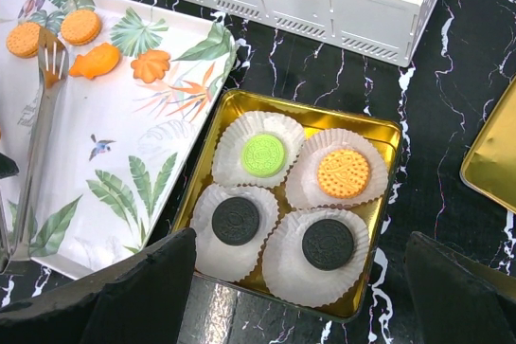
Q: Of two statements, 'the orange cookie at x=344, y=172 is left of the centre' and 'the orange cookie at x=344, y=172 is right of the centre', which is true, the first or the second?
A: the second
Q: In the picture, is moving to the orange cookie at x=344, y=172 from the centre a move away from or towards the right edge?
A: towards
